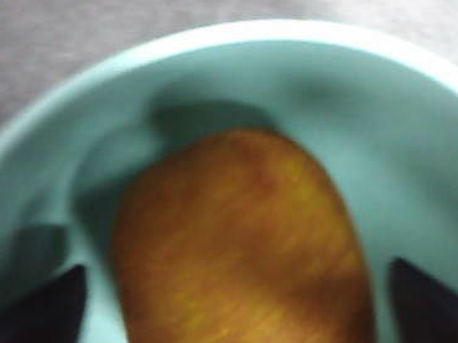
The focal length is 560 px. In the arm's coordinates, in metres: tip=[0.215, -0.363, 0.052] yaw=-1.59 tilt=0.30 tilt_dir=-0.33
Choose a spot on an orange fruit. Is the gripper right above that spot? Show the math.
Orange fruit: at (243, 284)
Where the gripper would land: (246, 277)
Offset right in the image ≈ -0.002 m
Offset up in the image ≈ 0.005 m
Image right, in the arm's axes = (cos(yaw), sin(yaw)) = (cos(-1.59), sin(-1.59)) = (-0.019, -1.000)
Image up, in the arm's axes = (-sin(yaw), cos(yaw)) = (1.000, -0.019)
Move = offset right · image right + offset up · image up = -0.002 · (-0.019, -1.000) + 0.005 · (1.000, -0.019) = (0.005, 0.002) m
Goal = tip + move = (0.215, -0.363) + (0.005, 0.002) = (0.220, -0.361) m
Distance to move = √(0.005² + 0.002²) = 0.005 m
Lined up (within 0.02 m)? 0.005 < 0.02, so yes
